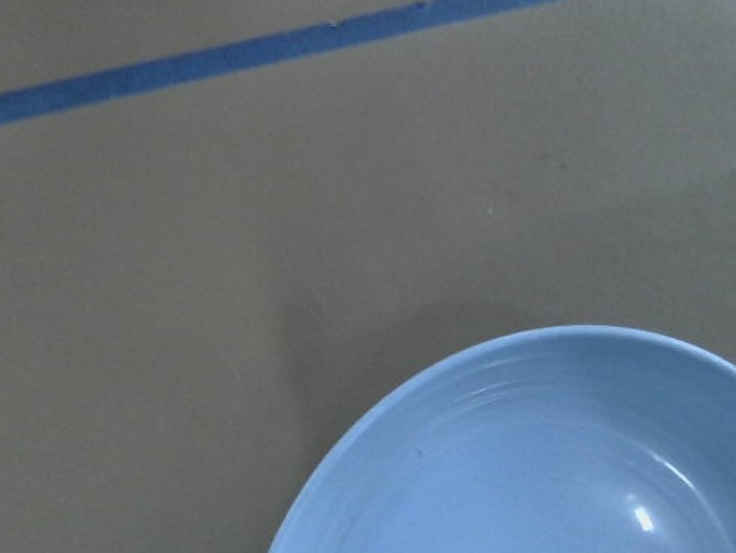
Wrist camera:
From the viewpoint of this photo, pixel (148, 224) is 225 millimetres away.
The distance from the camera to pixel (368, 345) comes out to 235 millimetres.
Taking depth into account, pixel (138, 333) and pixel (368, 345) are 76 millimetres apart.
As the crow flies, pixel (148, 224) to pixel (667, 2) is 214 millimetres.
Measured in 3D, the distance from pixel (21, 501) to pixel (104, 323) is 60 millimetres.
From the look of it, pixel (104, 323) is 218 millimetres from the camera.
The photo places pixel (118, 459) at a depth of 215 millimetres.
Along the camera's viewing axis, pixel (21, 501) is 208 millimetres out.
